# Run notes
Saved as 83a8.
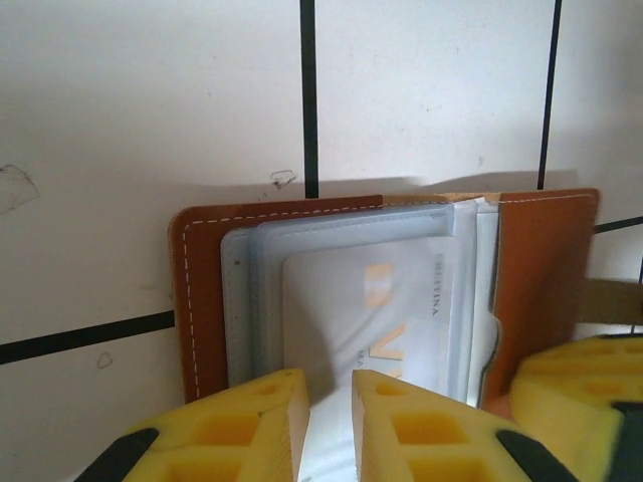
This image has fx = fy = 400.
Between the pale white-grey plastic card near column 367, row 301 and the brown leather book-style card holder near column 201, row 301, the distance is 40 mm.
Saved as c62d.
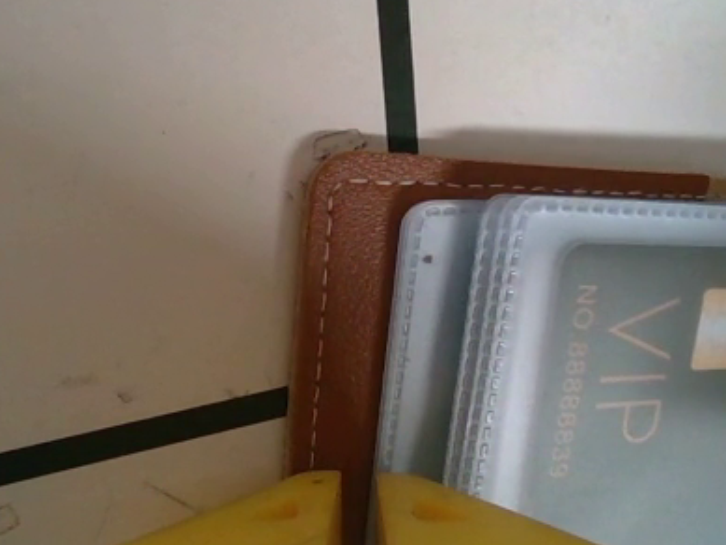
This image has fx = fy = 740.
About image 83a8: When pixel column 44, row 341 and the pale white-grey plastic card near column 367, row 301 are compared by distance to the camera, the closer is pixel column 44, row 341.
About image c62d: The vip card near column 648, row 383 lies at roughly 95 mm from the camera.
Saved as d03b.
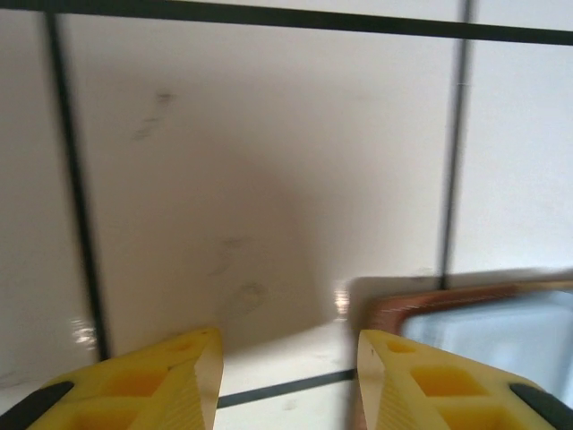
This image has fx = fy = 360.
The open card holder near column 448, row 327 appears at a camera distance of 104 mm.
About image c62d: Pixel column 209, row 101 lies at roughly 79 mm from the camera.
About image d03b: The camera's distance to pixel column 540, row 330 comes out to 115 mm.
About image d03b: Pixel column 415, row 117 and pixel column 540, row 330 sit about 82 mm from each other.
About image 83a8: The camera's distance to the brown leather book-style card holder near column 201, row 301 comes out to 85 mm.
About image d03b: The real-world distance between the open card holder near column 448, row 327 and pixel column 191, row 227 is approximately 79 mm.
